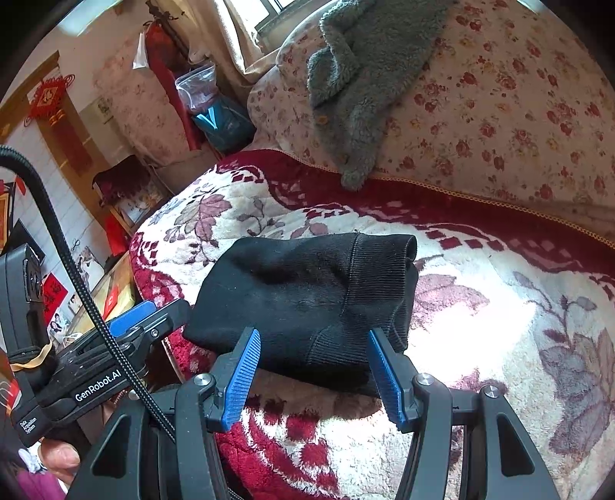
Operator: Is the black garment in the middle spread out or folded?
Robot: Folded up
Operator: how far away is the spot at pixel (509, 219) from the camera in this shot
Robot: approx. 25.4 cm
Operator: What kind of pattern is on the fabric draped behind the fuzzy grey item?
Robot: Small red flowers on pale pink
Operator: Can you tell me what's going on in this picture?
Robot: Gripper jaws with blue pads are held in front of a dark piece of clothing lying on a flowery blanket in a cluttered room.
